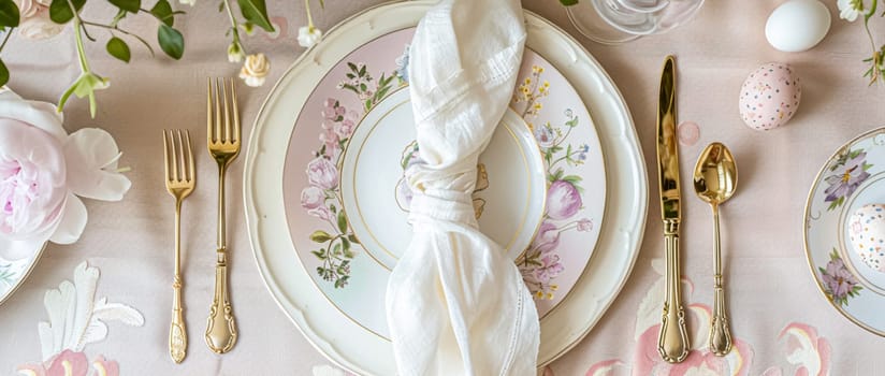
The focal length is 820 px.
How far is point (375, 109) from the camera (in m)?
0.64
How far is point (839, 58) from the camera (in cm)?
66.8
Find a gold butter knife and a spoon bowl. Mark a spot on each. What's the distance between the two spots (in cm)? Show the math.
Gold butter knife: pixel (670, 217), depth ≈ 64.1 cm
Spoon bowl: pixel (715, 174), depth ≈ 64.5 cm
Gap in the image plane ≈ 5.0 cm
Depth gap = 64.5 - 64.1 = 0.4 cm
Straight-line distance = √(gap in the image plane² + depth gap²) = √(5.0² + 0.4²) = 5.0 cm
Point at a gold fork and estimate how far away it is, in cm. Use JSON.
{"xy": [223, 158], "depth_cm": 63.5}
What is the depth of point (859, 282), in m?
0.66
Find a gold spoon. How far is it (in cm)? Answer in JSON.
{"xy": [715, 193], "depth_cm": 64.6}
